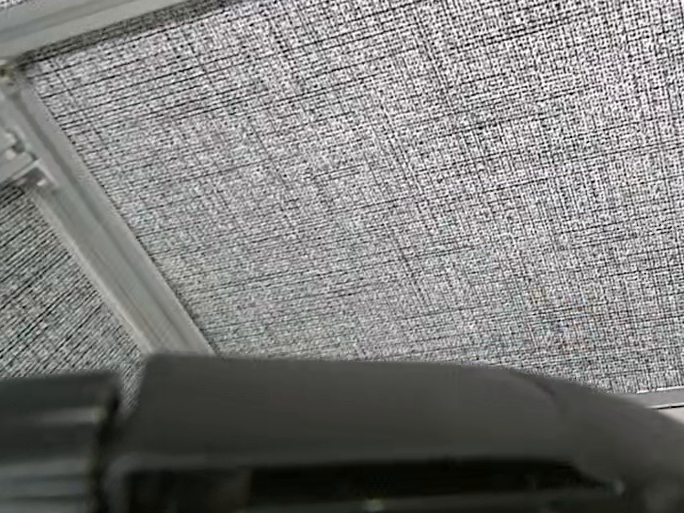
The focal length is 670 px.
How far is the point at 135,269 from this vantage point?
2.562 ft

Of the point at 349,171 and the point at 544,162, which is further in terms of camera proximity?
the point at 349,171

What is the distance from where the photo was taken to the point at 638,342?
60.0 cm

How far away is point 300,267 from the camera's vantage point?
721mm

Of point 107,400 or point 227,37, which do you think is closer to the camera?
point 107,400

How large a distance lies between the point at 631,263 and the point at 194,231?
431mm

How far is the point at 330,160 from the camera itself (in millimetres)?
636

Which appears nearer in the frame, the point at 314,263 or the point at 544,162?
the point at 544,162

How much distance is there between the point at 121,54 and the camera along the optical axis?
661mm

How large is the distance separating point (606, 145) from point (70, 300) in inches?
20.91

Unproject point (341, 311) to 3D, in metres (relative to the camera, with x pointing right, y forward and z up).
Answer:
(0.005, 0.733, -0.053)

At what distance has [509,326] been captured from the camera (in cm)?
65.4

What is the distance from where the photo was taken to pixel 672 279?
55.1 cm

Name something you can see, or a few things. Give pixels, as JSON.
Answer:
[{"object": "nozzle", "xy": [355, 503]}]

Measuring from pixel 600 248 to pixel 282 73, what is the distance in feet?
1.001

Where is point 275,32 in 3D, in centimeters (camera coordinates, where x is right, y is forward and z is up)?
(-4.6, 58.9, 16.9)

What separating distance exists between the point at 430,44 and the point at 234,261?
0.315 metres

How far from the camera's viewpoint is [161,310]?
0.797 metres
